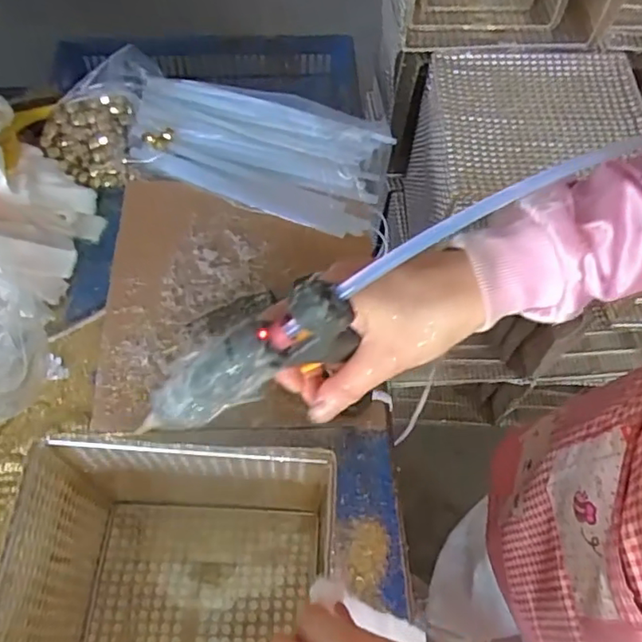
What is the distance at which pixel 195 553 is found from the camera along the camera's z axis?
1.807ft

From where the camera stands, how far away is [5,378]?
0.569m

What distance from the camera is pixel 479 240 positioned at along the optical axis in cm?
30.8

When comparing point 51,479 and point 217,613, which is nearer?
point 51,479

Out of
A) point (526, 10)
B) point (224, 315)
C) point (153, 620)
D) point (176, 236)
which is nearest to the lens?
point (153, 620)

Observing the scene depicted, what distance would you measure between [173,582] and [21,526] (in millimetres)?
188

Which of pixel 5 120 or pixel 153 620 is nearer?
pixel 153 620

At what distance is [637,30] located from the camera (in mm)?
902

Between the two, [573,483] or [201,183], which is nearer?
[573,483]

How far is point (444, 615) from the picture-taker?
1.016 meters

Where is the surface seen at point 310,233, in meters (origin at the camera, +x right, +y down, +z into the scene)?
(-0.013, -0.109, 0.737)

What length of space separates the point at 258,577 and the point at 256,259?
357 millimetres

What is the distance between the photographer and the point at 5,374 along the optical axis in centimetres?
57.0

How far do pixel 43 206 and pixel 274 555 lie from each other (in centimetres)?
49.2

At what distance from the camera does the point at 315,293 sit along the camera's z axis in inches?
10.58

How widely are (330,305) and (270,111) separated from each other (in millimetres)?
626

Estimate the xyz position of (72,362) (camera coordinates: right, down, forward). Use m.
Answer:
(-0.280, 0.047, 0.661)

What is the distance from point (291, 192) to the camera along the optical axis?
769mm

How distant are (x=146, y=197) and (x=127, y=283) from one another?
0.139 m

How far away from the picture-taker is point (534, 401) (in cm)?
139.9

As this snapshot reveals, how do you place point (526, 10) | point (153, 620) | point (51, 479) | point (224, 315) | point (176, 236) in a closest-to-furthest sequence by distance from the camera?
point (51, 479)
point (153, 620)
point (224, 315)
point (176, 236)
point (526, 10)

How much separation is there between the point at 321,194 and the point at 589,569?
1.685 feet

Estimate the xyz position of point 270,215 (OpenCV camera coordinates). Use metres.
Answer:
(-0.065, -0.135, 0.749)
